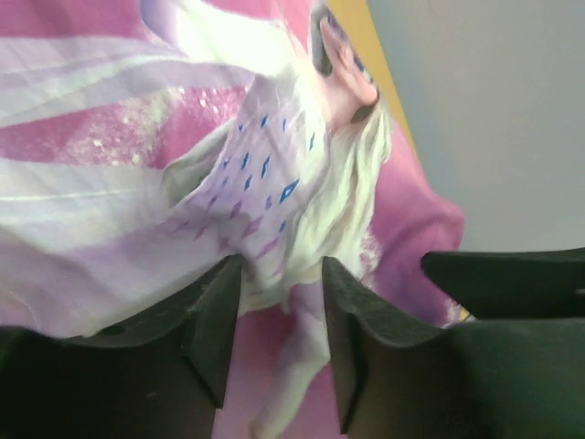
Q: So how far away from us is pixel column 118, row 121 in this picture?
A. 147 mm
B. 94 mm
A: A
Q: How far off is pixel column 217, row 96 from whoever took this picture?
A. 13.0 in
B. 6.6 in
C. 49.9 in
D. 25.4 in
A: B
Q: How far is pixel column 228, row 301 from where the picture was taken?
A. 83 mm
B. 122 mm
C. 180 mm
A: B
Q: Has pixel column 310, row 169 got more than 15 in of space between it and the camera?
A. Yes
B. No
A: B
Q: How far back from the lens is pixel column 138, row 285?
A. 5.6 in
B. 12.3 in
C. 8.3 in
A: A
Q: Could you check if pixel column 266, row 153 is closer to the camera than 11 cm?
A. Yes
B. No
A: B
